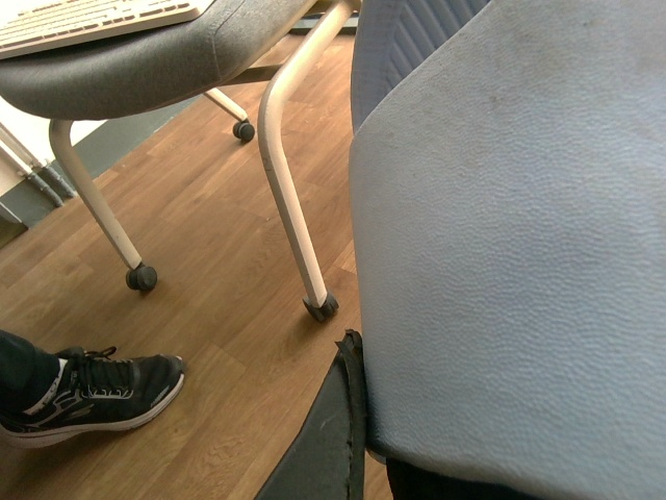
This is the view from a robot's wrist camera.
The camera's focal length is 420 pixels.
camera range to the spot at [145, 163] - 131.8 centimetres
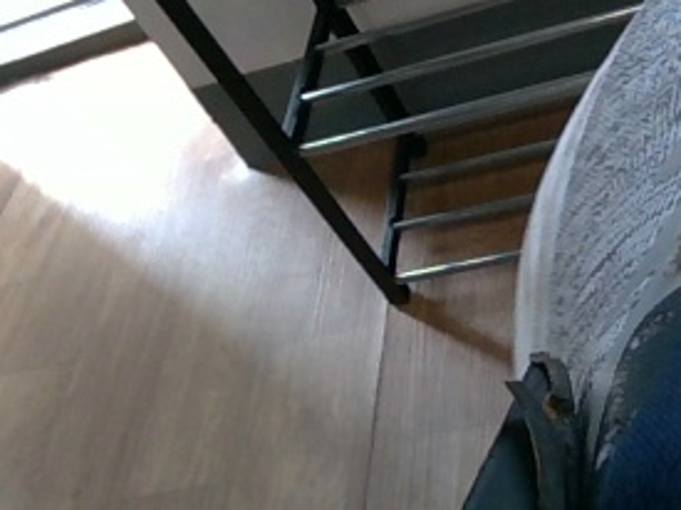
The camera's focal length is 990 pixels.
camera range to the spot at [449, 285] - 82.9 centimetres
